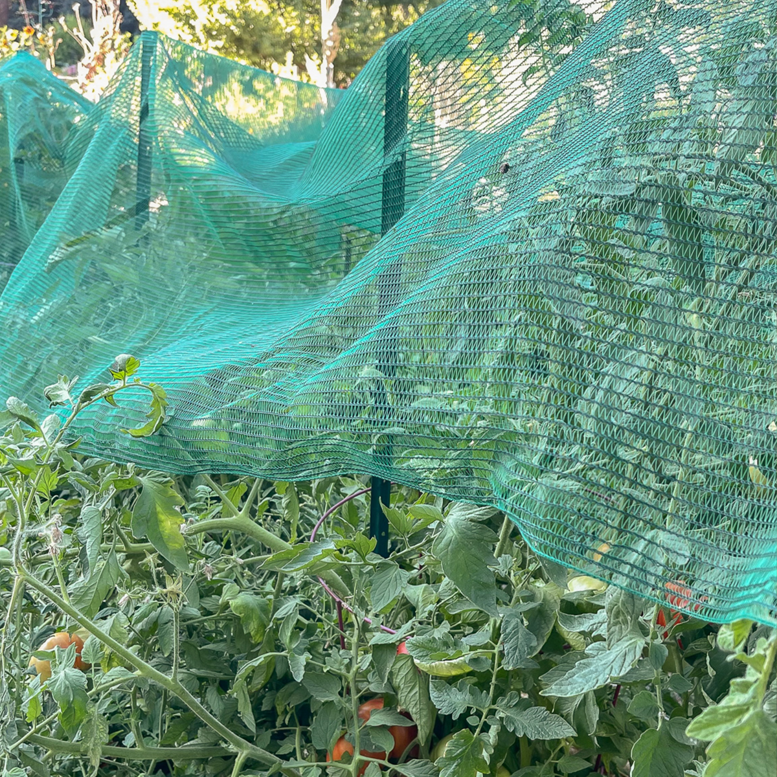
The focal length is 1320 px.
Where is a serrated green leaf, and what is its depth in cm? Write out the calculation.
Pixel: (469, 555)
Endpoints: (456, 504), (489, 614)
Size in the image = √((489 − 456)² + (614 − 504)²) = 115 px
Real size ≈ 12.1 cm
Distance from the camera = focal length × real size / size in the image = 1320 × 12.1 / 115 = 138.9 cm
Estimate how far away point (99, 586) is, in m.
1.52
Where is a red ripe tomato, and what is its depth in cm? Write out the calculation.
Pixel: (393, 730)
Endpoints: (365, 702), (414, 751)
Size in the image = √((414 − 365)² + (751 − 702)²) = 69 px
Real size ≈ 8.3 cm
Distance from the camera = focal length × real size / size in the image = 1320 × 8.3 / 69 = 158.8 cm
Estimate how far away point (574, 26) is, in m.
1.85
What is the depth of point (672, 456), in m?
1.20
